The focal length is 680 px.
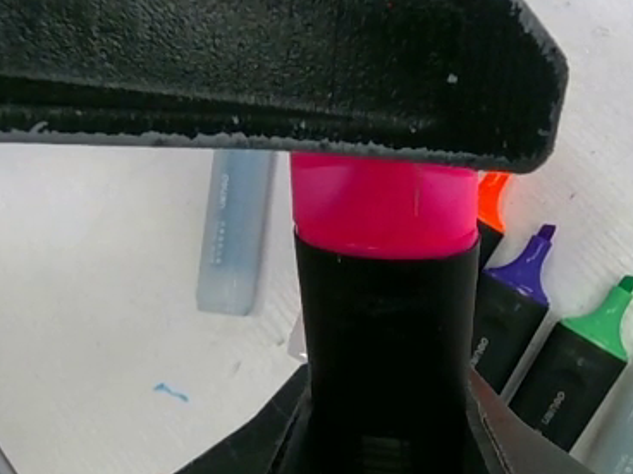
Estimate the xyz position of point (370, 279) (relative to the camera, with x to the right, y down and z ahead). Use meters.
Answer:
(0.008, 0.006, 0.096)

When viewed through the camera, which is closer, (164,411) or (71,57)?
(71,57)

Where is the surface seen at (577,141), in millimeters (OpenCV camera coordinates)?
(97, -36, 244)

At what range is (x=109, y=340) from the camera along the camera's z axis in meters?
0.303

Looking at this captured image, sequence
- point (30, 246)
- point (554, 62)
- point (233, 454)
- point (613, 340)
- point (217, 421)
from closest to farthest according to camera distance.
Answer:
point (554, 62)
point (233, 454)
point (613, 340)
point (217, 421)
point (30, 246)

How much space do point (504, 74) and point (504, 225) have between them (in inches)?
7.45

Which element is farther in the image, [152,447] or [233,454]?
[152,447]

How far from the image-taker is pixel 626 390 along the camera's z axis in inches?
8.66

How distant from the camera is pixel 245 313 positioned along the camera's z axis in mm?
279

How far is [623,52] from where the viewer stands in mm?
242

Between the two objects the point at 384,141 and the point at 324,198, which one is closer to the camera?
the point at 384,141

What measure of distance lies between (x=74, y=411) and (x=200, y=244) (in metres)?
0.093

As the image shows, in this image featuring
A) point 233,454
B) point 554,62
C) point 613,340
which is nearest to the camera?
point 554,62

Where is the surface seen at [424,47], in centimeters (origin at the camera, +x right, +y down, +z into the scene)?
(1.1, -1.9, 6.8)

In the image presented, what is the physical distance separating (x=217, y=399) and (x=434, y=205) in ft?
0.691

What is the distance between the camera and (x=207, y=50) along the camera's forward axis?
0.069 meters

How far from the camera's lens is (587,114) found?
24.4 cm

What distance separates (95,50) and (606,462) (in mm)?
212

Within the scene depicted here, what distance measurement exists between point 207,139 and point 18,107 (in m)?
0.017

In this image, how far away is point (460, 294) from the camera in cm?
10.0

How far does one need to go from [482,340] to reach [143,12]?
190mm

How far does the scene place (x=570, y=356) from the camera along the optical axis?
0.726ft

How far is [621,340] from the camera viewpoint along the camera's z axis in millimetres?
229
